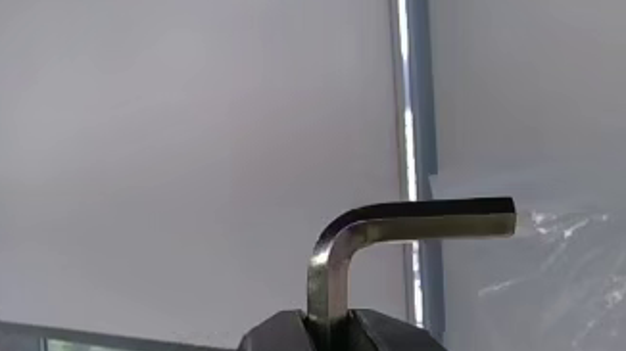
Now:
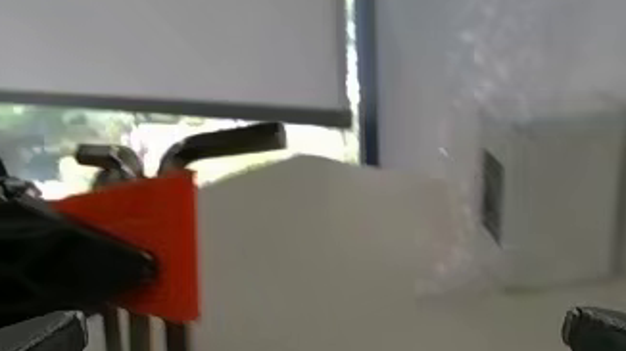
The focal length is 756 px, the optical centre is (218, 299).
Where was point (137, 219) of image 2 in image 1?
out of view
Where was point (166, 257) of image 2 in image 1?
moved
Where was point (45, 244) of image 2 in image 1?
out of view
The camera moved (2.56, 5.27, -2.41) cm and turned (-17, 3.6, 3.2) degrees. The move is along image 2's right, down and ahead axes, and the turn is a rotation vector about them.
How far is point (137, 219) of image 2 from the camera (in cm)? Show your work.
Same point in image 1: out of view, so can't triangulate
Depth by eye ≈ 15.1 cm
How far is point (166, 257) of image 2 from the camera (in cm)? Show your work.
Same point in image 1: it moved, so can't triangulate
Depth by eye ≈ 15.3 cm
